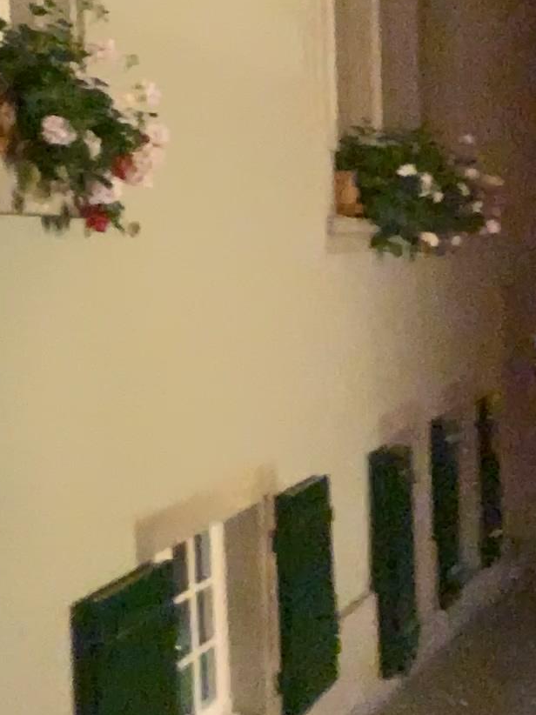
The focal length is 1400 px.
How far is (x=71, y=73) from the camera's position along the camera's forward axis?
3197 millimetres

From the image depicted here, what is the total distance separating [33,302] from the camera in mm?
3389

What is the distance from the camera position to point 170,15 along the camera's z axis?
14.0 feet

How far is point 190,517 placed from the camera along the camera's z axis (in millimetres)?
4477

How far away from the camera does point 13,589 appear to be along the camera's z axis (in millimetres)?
3304

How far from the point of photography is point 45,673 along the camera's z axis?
3.46m

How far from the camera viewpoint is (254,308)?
4.92 meters
